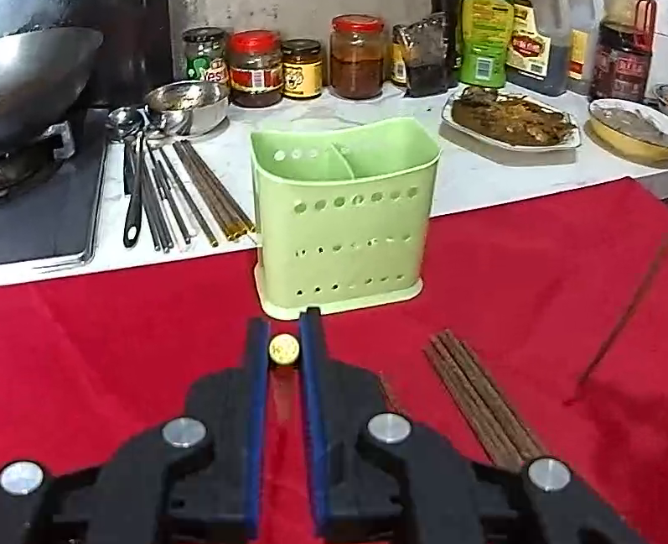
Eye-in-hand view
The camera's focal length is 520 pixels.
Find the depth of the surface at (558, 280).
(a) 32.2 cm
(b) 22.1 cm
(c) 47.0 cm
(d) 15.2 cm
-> c
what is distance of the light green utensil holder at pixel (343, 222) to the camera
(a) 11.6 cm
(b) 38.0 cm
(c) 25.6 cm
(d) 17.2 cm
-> b
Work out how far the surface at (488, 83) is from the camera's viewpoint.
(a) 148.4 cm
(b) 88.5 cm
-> b
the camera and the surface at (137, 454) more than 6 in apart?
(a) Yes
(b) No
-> b
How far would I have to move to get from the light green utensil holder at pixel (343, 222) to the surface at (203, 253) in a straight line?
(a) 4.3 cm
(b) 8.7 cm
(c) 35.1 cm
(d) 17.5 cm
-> d
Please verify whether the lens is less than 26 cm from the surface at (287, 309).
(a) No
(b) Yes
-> a
